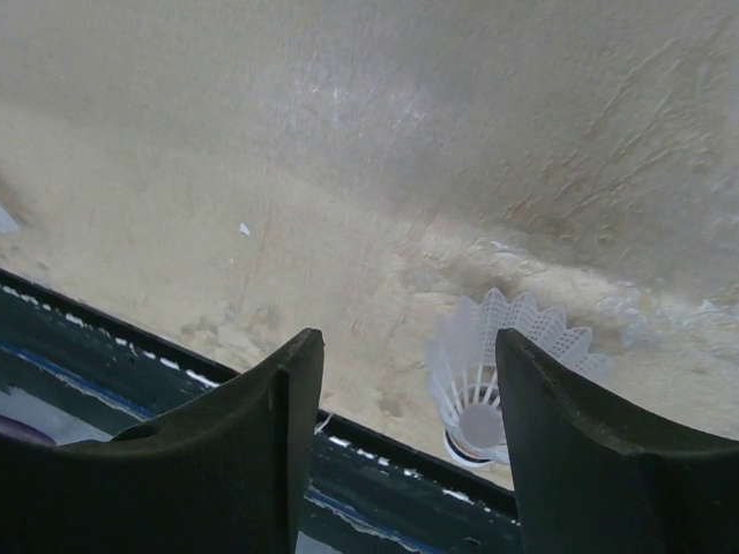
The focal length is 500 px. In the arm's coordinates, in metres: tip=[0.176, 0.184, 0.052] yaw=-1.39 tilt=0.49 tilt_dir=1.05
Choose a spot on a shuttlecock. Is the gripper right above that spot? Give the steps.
Shuttlecock: at (457, 352)
Spot straight below the gripper: (457, 262)
Gap right in the image ≈ 0.003 m
Gap up in the image ≈ -0.039 m
Image right, in the arm's axes = (cos(yaw), sin(yaw)) = (cos(-1.39), sin(-1.39)) = (0.180, -0.984)
Image up, in the arm's axes = (-sin(yaw), cos(yaw)) = (0.984, 0.180)
Move = gap right × image right + gap up × image up = 0.003 × (0.180, -0.984) + (-0.039) × (0.984, 0.180) = (-0.038, -0.010) m
Goal = tip + move = (0.176, 0.184) + (-0.038, -0.010) = (0.138, 0.174) m
Distance to move = √((-0.038)² + (-0.010)²) = 0.039 m
Lined up (within 0.02 m)? 0.039 ≥ 0.02, so no
